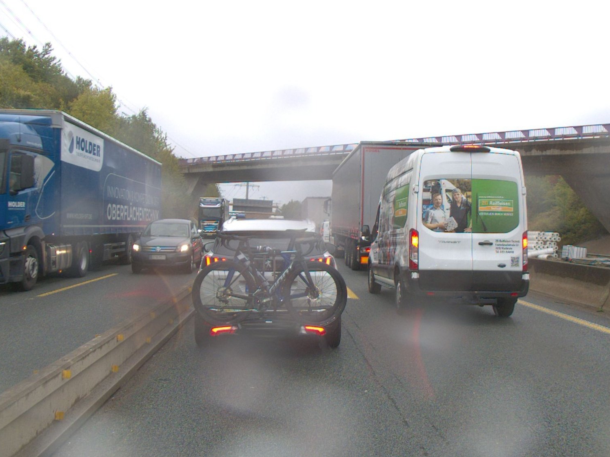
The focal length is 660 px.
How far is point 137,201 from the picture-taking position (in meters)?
24.3

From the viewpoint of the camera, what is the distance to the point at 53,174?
580 inches

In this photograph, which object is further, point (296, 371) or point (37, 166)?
point (37, 166)

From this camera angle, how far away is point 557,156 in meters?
57.3

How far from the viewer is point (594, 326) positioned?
10481mm

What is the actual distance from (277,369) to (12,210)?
978 cm

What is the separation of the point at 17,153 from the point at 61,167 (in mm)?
2053

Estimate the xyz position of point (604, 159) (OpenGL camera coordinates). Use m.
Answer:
(24.75, 5.45, -54.09)

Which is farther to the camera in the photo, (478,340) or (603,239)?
(603,239)

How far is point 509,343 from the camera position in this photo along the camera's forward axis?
9.96 meters

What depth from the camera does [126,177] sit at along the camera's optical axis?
2264cm

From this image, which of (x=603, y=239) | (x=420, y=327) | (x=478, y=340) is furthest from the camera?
(x=603, y=239)

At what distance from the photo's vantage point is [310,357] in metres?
6.83

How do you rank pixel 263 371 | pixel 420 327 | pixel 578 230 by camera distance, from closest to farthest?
pixel 263 371
pixel 420 327
pixel 578 230

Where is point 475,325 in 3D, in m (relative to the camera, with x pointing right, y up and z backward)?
(2.67, -1.46, -10.31)

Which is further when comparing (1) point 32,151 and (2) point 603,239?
(2) point 603,239

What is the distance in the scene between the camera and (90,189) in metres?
18.5

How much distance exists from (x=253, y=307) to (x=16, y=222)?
9.34m

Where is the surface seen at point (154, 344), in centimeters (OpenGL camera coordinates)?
(-172, -126, -753)

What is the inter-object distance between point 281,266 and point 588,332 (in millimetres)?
5340

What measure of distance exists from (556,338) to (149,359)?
576 cm

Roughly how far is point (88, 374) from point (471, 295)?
672cm

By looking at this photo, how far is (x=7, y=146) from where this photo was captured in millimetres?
14534
